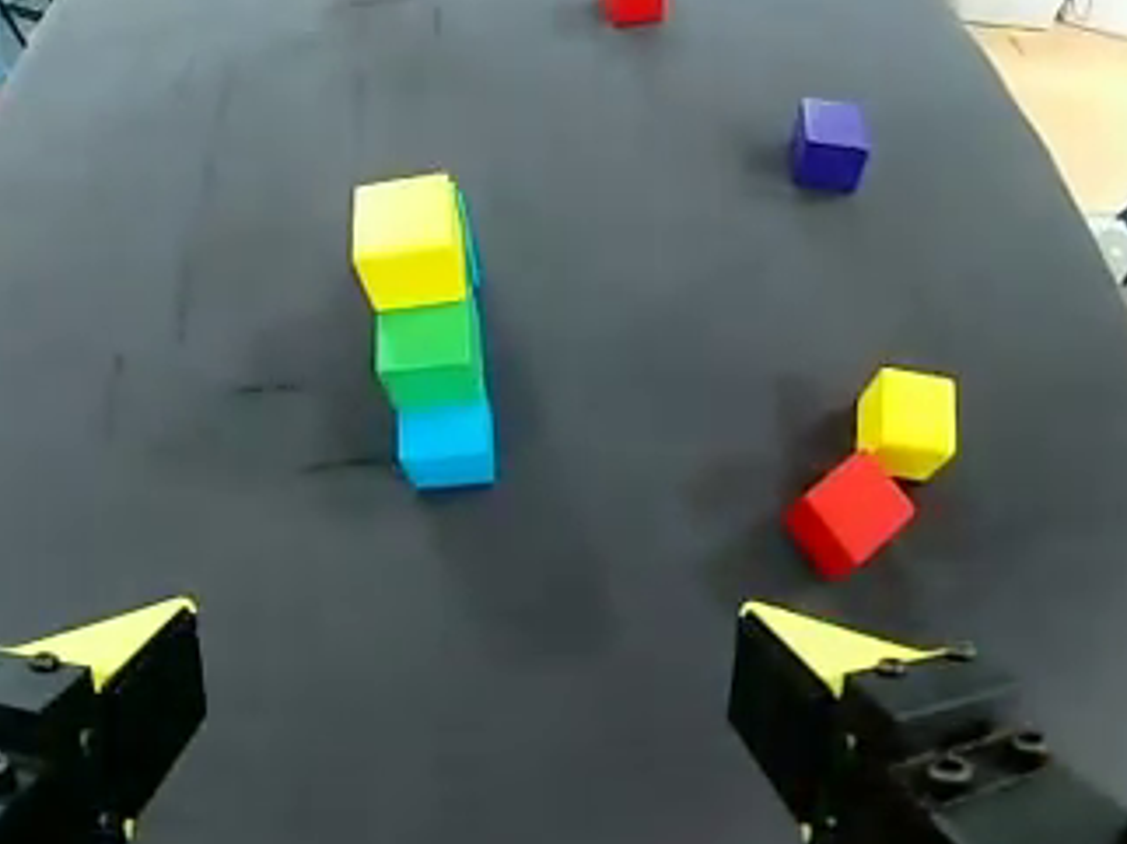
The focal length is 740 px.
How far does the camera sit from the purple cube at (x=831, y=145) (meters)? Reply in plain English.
The distance between the lens and the purple cube at (x=831, y=145) is 0.290 m.
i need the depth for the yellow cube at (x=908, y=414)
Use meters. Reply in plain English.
The yellow cube at (x=908, y=414) lies at roughly 0.226 m from the camera.
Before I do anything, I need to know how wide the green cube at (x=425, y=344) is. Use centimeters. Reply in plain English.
Width-wise, the green cube at (x=425, y=344) comes in at 3.4 cm.
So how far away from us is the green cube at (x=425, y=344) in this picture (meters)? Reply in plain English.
The depth of the green cube at (x=425, y=344) is 0.231 m.
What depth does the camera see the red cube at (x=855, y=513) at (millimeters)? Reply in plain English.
The distance between the lens and the red cube at (x=855, y=513) is 214 mm.
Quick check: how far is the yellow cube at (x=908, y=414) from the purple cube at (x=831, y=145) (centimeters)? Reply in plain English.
The yellow cube at (x=908, y=414) and the purple cube at (x=831, y=145) sit about 13.0 cm from each other.
